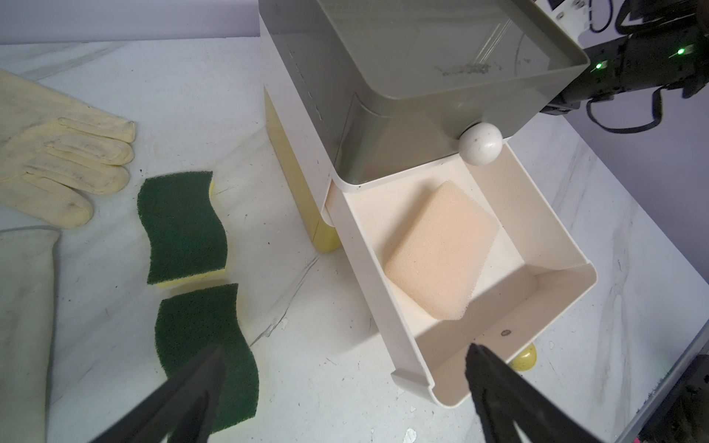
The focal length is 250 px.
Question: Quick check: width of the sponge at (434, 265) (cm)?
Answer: Somewhere near 7.4 cm.

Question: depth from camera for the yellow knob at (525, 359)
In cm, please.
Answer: About 20.3 cm from the camera.

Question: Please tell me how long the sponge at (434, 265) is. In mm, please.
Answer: My estimate is 114 mm.

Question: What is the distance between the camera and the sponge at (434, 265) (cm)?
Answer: Its depth is about 22.3 cm.

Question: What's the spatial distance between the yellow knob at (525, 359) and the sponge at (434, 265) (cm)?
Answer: Best guess: 9.8 cm.

